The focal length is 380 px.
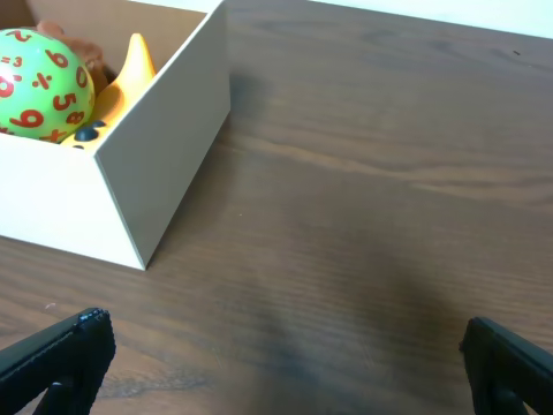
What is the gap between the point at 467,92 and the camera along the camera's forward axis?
40.2 cm

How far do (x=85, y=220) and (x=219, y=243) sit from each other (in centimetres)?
8.6

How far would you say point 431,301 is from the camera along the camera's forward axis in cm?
24.1

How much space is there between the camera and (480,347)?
0.284 feet

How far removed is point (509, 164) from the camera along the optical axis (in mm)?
331

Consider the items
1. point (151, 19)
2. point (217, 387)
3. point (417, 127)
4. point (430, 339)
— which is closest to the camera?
point (217, 387)

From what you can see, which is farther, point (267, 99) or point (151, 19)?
point (267, 99)

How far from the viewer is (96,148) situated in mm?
168

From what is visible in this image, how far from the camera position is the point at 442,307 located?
238 mm

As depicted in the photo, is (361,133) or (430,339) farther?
(361,133)

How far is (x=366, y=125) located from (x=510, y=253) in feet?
0.55

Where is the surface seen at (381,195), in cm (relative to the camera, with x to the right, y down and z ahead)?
(8.5, -1.0, 29.8)

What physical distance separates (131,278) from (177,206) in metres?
0.06

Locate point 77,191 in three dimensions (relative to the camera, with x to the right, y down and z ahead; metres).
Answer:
(-0.101, -0.008, 0.191)

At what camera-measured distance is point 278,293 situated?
24.0 cm

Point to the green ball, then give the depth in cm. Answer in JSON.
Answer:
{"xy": [27, 84], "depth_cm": 19.7}

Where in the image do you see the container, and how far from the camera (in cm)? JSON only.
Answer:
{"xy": [138, 161], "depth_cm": 20.6}

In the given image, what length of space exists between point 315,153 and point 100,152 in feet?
0.64

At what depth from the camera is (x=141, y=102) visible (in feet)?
0.64
